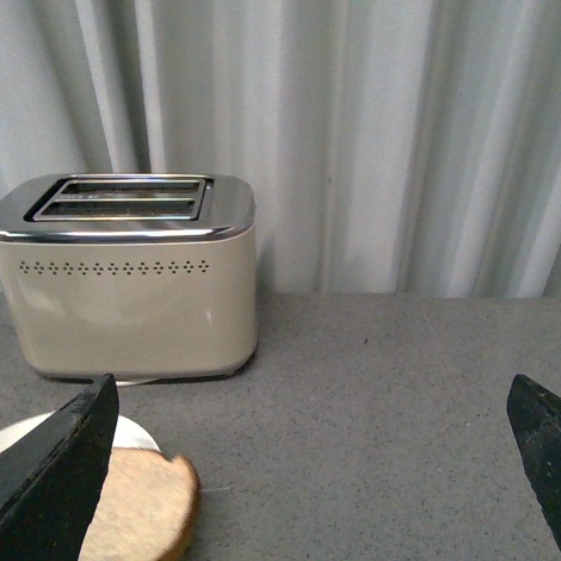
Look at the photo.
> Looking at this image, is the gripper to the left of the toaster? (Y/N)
N.
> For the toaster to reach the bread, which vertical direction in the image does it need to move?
Down.
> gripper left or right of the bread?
Right.
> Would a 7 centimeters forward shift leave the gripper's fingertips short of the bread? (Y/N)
Y.
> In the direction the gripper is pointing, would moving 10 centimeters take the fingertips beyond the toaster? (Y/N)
N.
